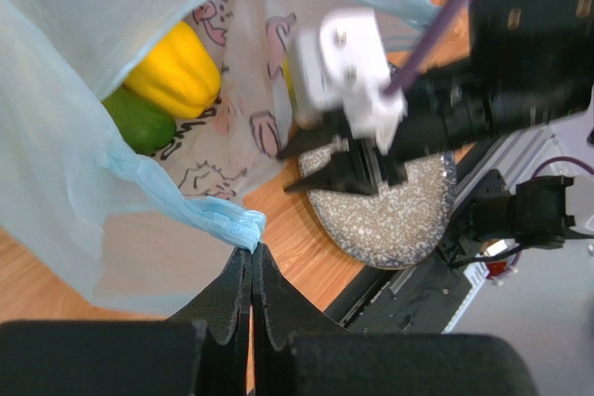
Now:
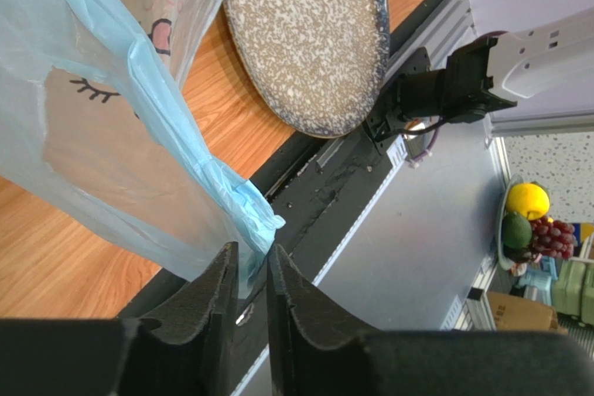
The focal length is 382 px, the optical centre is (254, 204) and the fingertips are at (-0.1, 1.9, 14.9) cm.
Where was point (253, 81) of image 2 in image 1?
[326, 229]
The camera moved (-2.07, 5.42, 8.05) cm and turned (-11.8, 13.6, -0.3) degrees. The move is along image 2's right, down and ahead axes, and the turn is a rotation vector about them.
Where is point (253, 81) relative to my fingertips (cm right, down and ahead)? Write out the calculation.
Match in image 1: (326, 229)
Lens distortion: small
Without the rotation = (326, 229) rotated by (11.8, -13.6, 0.3) degrees = (234, 150)
Shift in y = 150 − 81 = 69 px
Pixels from centre = 150 − 204 = -54 px
Depth = (focal length × move down − pixels from centre × move ahead) / shift = (382 × 5.42 − (-54) × 8.05) / 69 = (2070.44 − (-434.7)) / 69 = 2505.14 / 69 = 36.3 cm
Right of the camera = (x − centre x) × depth / focal length = (253 − 254) × 36.3 / 382 = -0.1 cm
Down from the camera = (y − centre y) × depth / focal length = (81 − 204) × 36.3 / 382 = -11.7 cm
Offset = (right, down, depth) − fingertips = (-0.1, -11.7, 36.3) − (-0.1, 1.9, 14.9) = (0.0, -13.6, 21.4) cm
Between the fingers? no
